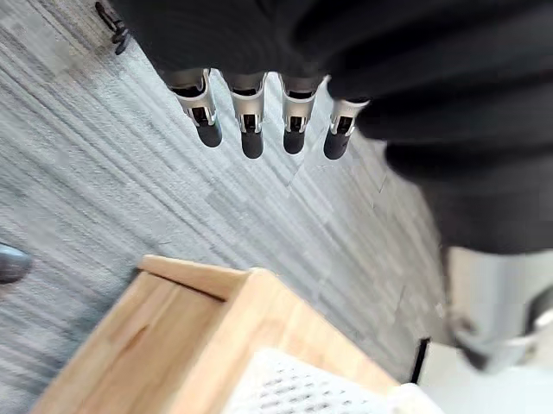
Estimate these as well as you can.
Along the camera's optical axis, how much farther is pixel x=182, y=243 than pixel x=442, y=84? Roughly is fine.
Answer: 53 centimeters
